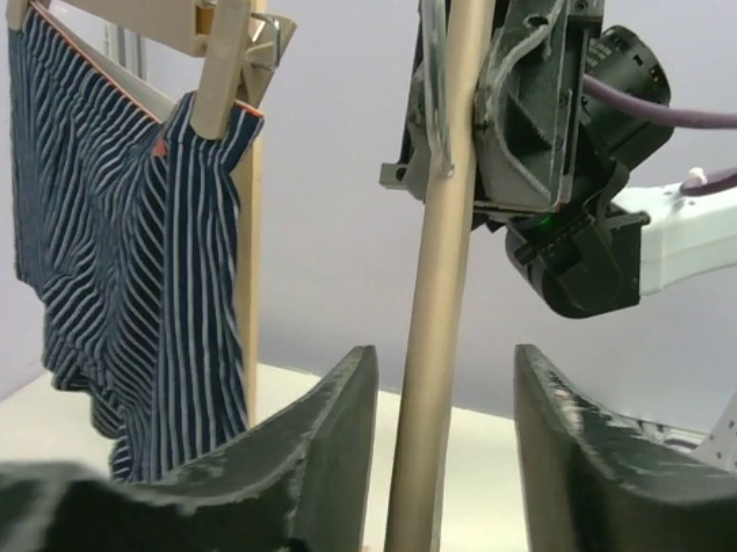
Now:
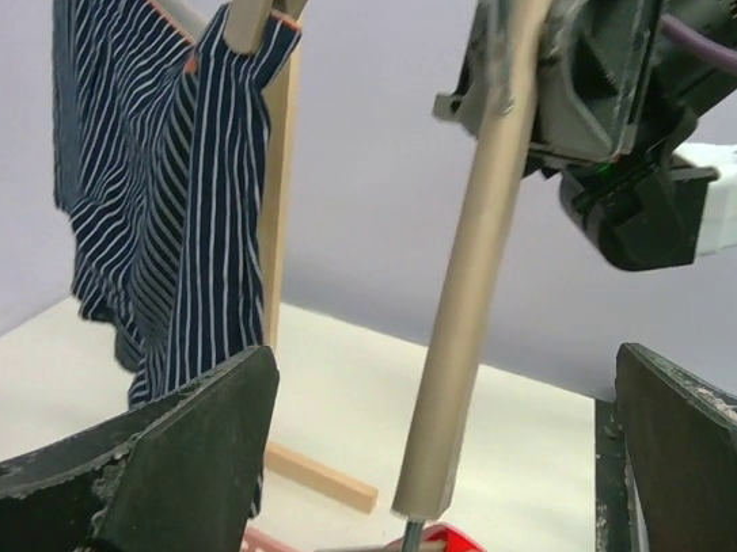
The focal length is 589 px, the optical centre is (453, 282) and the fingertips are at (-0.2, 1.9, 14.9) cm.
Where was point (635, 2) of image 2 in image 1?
[556, 65]
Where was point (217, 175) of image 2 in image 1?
[192, 251]
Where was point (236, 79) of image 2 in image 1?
[205, 162]
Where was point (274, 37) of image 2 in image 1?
[239, 124]
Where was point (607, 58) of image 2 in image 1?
[537, 118]
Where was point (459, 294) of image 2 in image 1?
[423, 346]
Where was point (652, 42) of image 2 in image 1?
[576, 100]
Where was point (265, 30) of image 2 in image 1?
[230, 118]
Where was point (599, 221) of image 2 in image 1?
[542, 272]
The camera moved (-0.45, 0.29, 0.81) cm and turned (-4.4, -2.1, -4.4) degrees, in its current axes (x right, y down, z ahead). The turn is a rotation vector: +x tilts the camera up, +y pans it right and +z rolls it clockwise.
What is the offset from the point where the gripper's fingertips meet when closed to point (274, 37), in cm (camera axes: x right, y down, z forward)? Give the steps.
Same point in image 1: (239, 124)
Lens distortion: too large to triangulate
Estimated depth ~ 21.8 cm
Right of the camera ~ -6.7 cm
Down from the camera ~ -9.2 cm
From the fingertips = (right, down, depth) - fingertips = (-6.7, -9.2, 21.8) - (-0.2, 1.9, 14.9) = (-6.5, -11.1, 6.9) cm
Between the fingers? no
